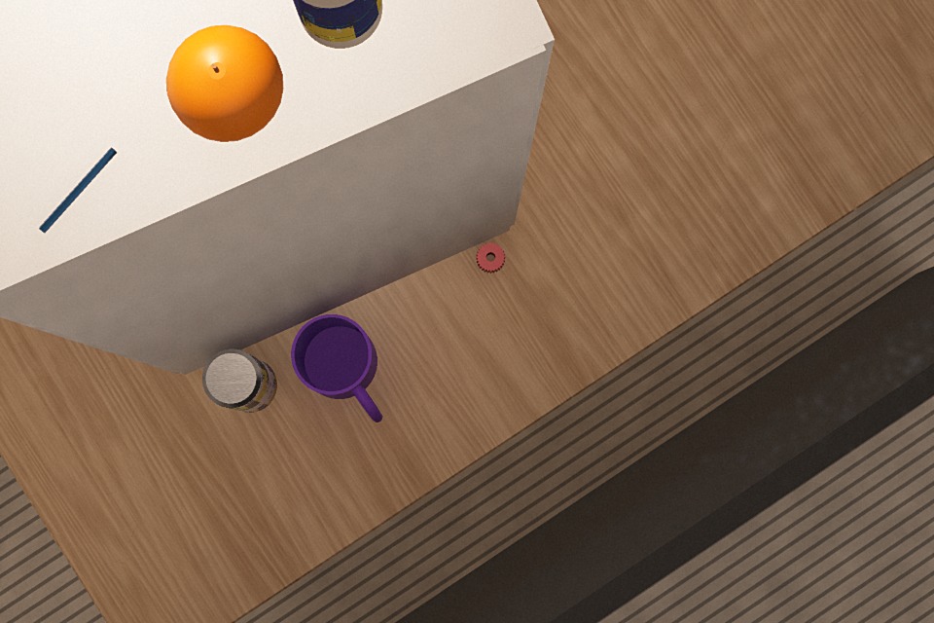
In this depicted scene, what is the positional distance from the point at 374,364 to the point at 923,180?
117.5 cm

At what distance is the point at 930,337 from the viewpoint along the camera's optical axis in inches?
56.35

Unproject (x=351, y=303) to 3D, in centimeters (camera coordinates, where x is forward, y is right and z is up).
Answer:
(158.8, -11.3, 0.8)

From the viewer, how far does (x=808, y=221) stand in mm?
1597

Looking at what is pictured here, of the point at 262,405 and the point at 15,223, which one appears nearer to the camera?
the point at 15,223

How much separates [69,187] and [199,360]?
2.118ft

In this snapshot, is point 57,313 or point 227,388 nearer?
point 57,313

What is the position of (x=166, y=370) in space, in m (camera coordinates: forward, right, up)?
(1.521, -0.282, -0.055)

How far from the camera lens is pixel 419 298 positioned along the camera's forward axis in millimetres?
1589

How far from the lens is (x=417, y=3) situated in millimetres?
904

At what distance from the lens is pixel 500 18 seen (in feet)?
2.964

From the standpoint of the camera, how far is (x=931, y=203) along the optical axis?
2.389m

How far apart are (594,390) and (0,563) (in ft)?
2.932

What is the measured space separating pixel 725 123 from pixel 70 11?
85.0 cm

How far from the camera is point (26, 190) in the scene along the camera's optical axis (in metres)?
0.893

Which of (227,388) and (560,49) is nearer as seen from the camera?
(227,388)

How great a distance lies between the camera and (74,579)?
2333mm

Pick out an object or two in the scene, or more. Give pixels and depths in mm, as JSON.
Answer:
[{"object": "can", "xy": [239, 381], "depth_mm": 1447}, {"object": "gear", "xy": [490, 251], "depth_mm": 1575}]
